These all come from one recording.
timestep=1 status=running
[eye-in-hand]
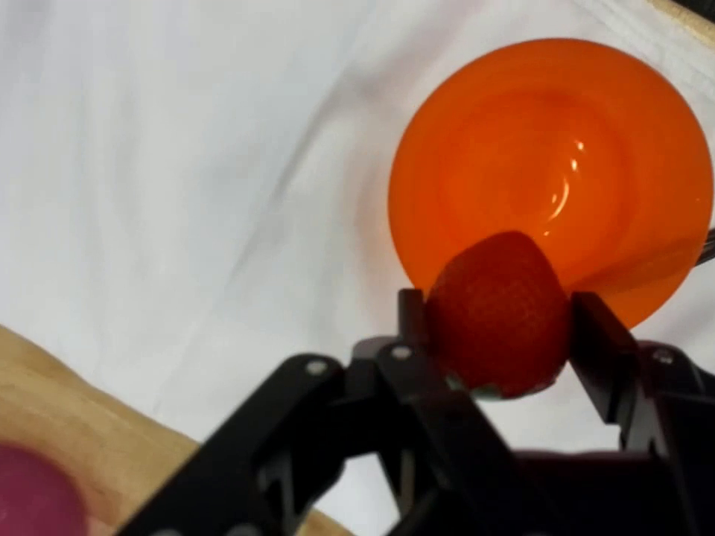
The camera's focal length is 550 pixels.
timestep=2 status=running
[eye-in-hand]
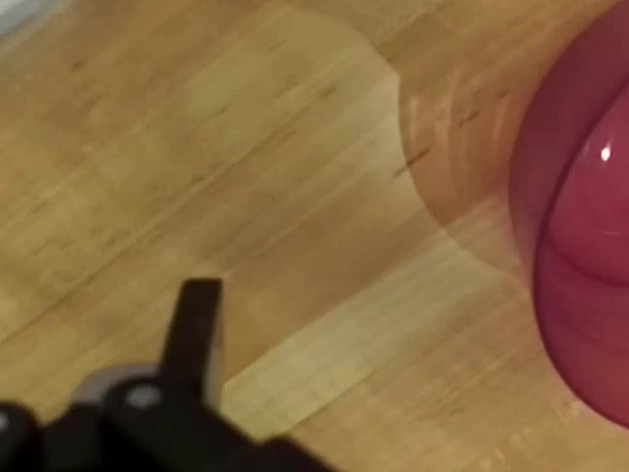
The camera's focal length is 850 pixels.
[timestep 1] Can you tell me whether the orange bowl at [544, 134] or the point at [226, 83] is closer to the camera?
the orange bowl at [544, 134]
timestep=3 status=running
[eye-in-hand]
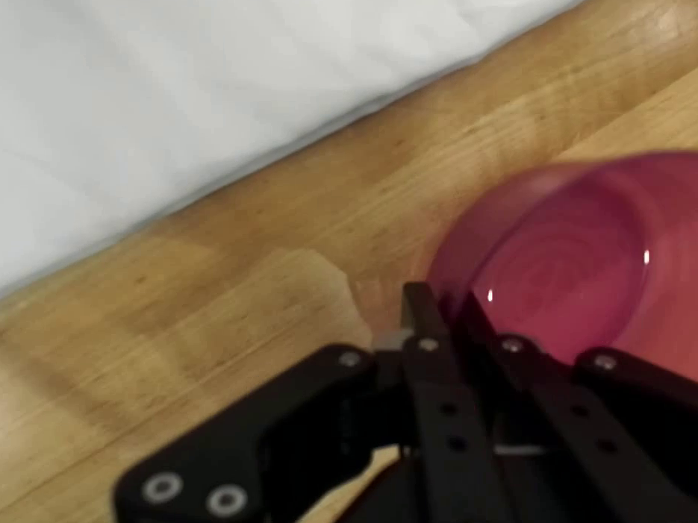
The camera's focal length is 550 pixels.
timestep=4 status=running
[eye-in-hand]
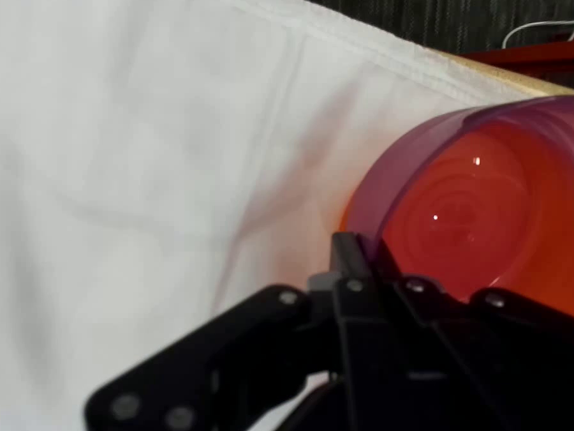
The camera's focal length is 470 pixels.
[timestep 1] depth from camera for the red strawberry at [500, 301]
That's 15.0 centimeters.
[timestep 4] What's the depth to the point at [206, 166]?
21.2 centimeters or so.
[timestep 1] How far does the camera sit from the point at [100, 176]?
Maybe 28.2 centimeters.
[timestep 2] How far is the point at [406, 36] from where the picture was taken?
The camera is 20.9 centimeters from the point at [406, 36].
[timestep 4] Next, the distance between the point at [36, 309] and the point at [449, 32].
Looks like 137.7 centimeters.
